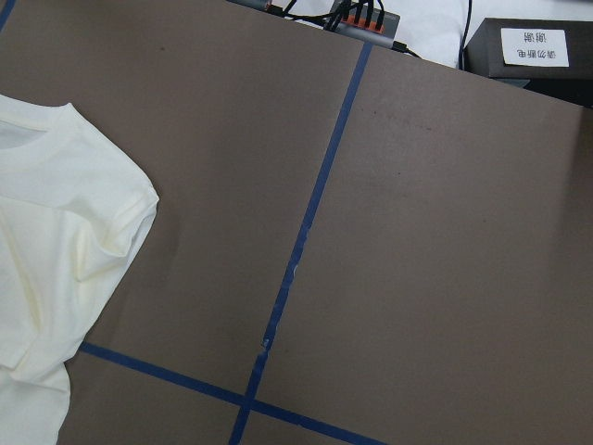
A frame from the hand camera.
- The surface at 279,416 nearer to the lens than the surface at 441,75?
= Yes.
